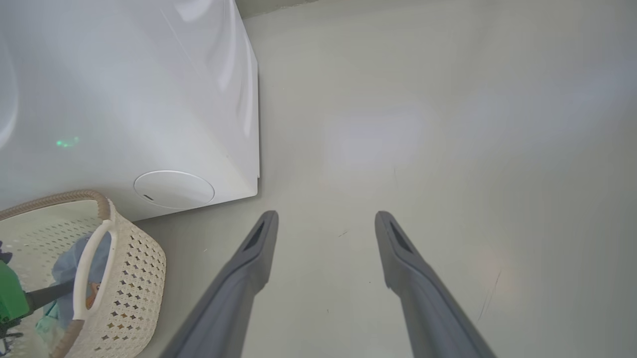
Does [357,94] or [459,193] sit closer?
[459,193]

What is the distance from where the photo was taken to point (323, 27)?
63.2 cm

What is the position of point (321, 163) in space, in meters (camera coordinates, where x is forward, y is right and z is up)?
(0.402, 0.006, 0.024)

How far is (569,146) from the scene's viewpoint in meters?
0.34

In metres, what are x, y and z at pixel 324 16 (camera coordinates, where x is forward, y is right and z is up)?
(0.663, 0.017, 0.449)

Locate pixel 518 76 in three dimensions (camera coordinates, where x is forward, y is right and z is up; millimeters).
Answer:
(431, 366, 186)

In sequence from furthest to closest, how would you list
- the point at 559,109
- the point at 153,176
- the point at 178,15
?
the point at 559,109
the point at 153,176
the point at 178,15

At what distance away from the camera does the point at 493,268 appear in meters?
0.28

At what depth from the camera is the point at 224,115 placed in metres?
0.30

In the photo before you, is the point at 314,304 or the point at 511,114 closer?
the point at 314,304

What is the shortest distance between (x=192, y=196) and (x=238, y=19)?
377 millimetres

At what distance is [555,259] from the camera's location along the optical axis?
266 millimetres

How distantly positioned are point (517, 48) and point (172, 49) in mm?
611

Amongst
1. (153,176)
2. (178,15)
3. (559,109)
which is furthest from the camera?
(559,109)

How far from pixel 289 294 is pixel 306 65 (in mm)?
477

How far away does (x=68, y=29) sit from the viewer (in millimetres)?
164

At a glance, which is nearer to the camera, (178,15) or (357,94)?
(178,15)

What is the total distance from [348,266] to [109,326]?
26.6 centimetres

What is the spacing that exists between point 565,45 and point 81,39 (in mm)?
744

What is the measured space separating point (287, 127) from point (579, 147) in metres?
0.46

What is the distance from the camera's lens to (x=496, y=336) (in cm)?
24.1

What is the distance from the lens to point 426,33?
55.4 cm

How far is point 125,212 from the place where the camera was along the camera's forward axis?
0.36m
